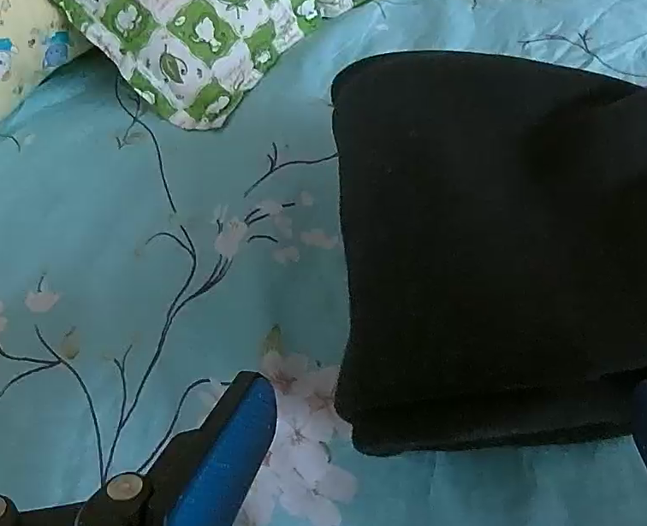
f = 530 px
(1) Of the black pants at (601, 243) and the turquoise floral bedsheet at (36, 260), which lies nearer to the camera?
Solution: The black pants.
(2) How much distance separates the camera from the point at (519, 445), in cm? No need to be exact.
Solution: 15 cm.
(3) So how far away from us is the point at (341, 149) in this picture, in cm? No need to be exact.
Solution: 19 cm.
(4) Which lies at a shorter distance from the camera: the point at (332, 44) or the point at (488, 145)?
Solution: The point at (488, 145).
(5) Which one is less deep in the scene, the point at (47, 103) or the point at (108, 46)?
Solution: The point at (108, 46).
